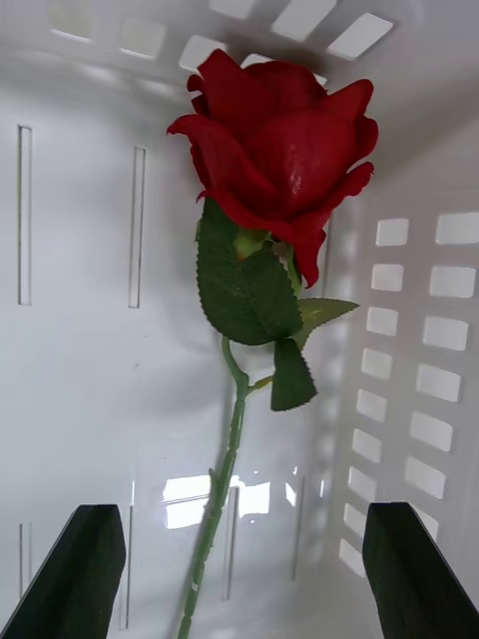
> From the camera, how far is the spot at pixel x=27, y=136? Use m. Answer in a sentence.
The estimated depth of the spot at pixel x=27, y=136 from the camera is 0.162 metres.
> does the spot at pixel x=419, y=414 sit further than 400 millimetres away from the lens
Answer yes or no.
No
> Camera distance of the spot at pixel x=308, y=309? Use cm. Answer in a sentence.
The spot at pixel x=308, y=309 sits 21.9 centimetres from the camera.
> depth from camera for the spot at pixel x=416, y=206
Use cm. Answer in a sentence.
The distance between the lens and the spot at pixel x=416, y=206 is 20.8 centimetres.
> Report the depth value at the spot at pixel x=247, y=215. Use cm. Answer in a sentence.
Measured from the camera, the spot at pixel x=247, y=215 is 14.4 centimetres away.
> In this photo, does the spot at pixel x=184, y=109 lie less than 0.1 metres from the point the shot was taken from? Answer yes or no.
No
